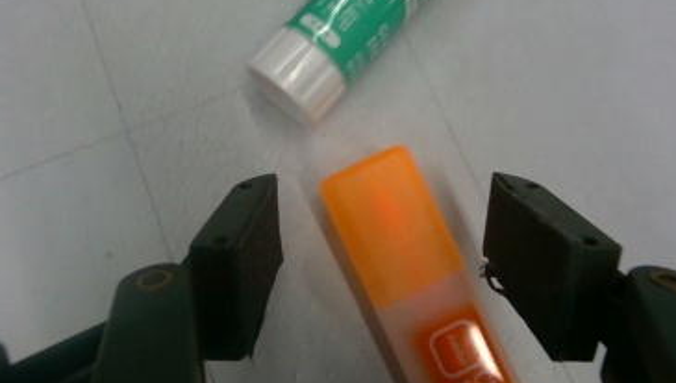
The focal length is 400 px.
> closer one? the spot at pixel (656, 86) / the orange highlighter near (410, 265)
orange highlighter near (410, 265)
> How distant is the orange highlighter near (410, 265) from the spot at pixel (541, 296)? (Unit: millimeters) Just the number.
33
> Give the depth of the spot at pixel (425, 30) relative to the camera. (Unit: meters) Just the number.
0.129
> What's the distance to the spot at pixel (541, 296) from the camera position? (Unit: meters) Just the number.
0.075
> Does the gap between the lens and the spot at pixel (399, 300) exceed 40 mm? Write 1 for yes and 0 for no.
1
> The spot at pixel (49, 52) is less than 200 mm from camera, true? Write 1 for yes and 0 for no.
1
